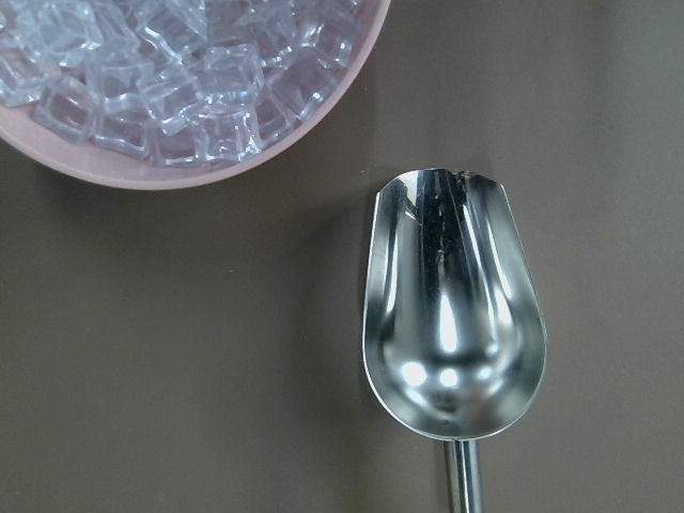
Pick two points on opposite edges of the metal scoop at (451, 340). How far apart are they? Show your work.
True size ~ 9.9 cm
Edge pixels: (361, 340), (546, 340)
Size in the image = 546 - 361 = 185 px
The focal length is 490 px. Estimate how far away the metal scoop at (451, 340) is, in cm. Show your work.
Depth = focal length * true size / size in the image = 490 * 9.9 / 185 = 26.2 cm
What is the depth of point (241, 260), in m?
0.301
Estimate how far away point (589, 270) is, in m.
0.297
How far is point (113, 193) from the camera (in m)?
0.298
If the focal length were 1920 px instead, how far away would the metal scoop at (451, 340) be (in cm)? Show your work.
Depth = focal length * true size / size in the image = 1920 * 9.9 / 185 = 102.7 cm
